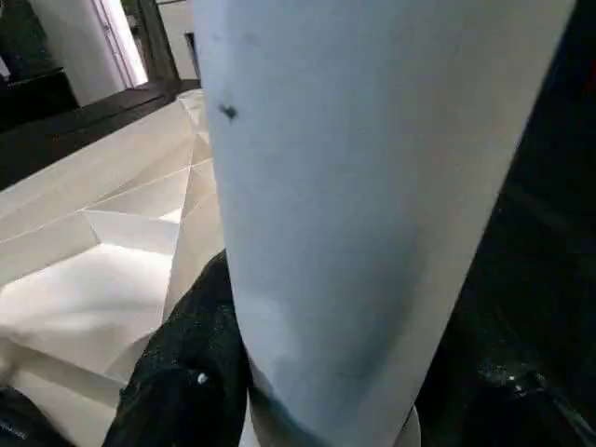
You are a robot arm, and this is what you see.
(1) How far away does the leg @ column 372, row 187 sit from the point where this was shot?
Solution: The leg @ column 372, row 187 sits 44 millimeters from the camera.
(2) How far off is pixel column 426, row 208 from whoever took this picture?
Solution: The depth of pixel column 426, row 208 is 47 millimeters.
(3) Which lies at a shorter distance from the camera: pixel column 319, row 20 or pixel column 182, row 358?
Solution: Between pixel column 319, row 20 and pixel column 182, row 358, the one more in the foreground is pixel column 319, row 20.
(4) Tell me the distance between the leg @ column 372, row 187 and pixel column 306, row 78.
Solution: The Euclidean distance from the leg @ column 372, row 187 to pixel column 306, row 78 measures 15 millimeters.
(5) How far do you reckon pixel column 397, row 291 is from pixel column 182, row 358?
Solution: Pixel column 397, row 291 and pixel column 182, row 358 sit about 38 millimeters from each other.
